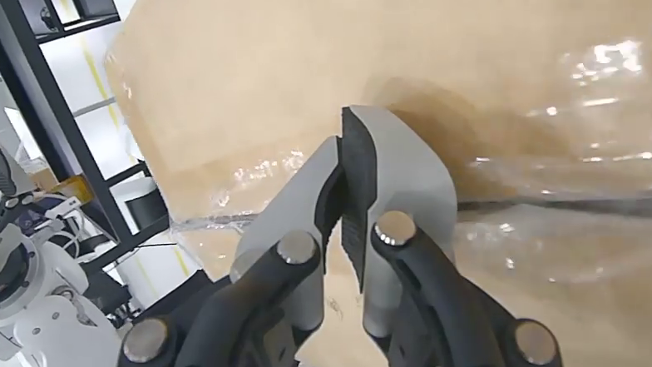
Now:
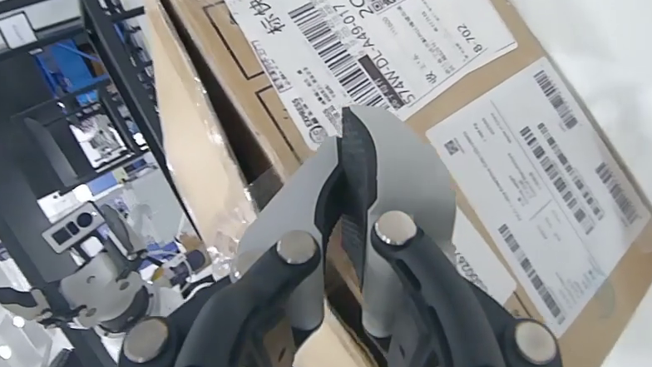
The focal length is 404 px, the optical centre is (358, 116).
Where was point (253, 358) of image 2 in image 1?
on the gripper
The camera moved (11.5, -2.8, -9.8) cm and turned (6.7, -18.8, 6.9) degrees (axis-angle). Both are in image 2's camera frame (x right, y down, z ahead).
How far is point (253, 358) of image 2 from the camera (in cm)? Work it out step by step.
Same point in image 1: it moves with the camera, so can't triangulate
Estimated depth ≈ 7.0 cm
